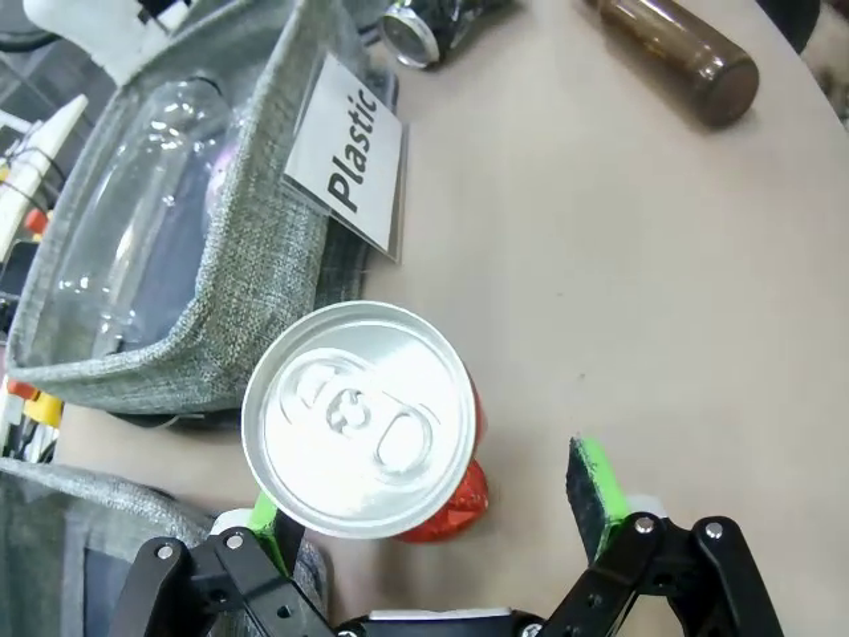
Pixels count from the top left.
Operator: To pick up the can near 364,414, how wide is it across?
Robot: I'd say 5.1 centimeters.
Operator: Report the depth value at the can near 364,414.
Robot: I'd estimate 10.1 centimeters.
